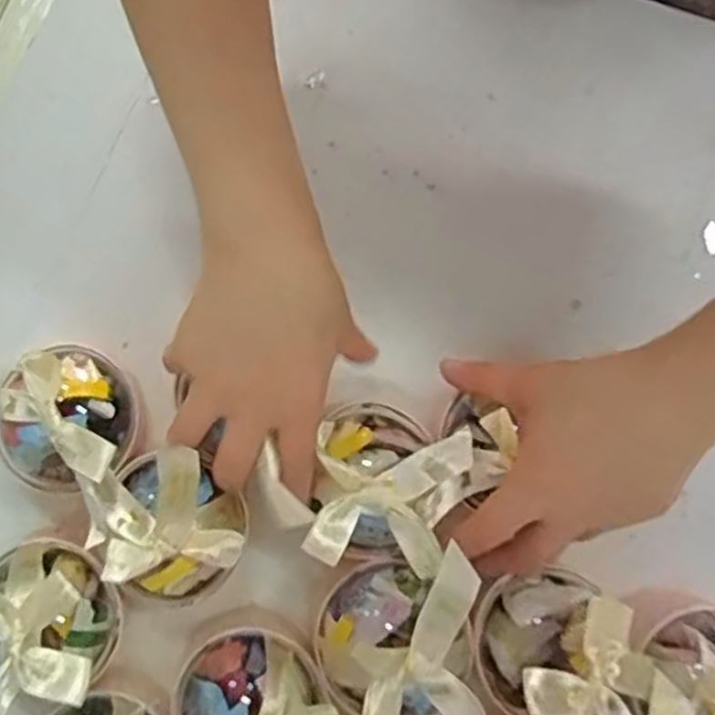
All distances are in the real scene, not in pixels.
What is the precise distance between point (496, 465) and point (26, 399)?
0.805ft

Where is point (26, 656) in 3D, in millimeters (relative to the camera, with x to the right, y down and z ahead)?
(-164, 145, 360)

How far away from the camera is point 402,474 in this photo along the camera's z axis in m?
0.394

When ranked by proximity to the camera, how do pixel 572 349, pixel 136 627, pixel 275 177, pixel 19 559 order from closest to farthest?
1. pixel 275 177
2. pixel 19 559
3. pixel 136 627
4. pixel 572 349

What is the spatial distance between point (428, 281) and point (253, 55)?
222 millimetres

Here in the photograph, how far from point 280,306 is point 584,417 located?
158mm

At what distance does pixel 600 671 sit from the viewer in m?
0.404

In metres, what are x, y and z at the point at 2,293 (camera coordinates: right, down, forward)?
(-0.231, -0.041, 0.444)

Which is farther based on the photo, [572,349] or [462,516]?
[572,349]

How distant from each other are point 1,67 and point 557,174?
0.390 metres

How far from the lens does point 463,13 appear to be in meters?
0.503

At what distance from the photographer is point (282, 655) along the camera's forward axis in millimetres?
406

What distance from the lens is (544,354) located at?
504 millimetres

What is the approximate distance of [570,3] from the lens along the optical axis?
20.51 inches

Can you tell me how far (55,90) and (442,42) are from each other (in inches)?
10.55

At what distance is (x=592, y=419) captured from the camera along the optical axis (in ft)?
1.271

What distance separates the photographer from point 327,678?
420 mm

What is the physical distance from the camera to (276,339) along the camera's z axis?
354 millimetres

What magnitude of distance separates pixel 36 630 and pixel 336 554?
15.3 cm

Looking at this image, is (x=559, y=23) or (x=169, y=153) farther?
(x=559, y=23)

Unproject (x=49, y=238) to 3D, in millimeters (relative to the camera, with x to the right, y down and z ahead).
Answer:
(-203, -78, 450)

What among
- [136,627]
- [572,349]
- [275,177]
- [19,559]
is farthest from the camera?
[572,349]

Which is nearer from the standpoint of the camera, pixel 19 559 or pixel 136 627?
pixel 19 559
